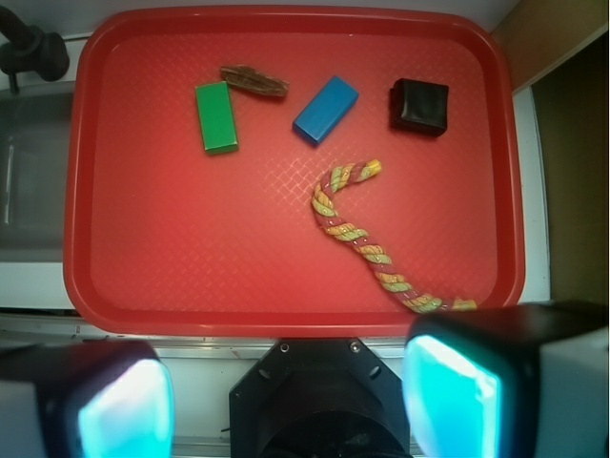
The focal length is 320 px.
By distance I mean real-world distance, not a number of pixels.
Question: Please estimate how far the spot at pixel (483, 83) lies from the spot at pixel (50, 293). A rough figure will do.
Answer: Approx. 18 inches

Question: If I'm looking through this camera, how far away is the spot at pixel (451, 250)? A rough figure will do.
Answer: Approx. 11 inches

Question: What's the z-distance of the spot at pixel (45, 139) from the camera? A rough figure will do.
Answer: Approx. 11 inches

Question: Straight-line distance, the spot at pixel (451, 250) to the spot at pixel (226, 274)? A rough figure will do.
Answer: Approx. 8 inches

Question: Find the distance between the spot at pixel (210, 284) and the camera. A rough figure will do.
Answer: Approx. 10 inches

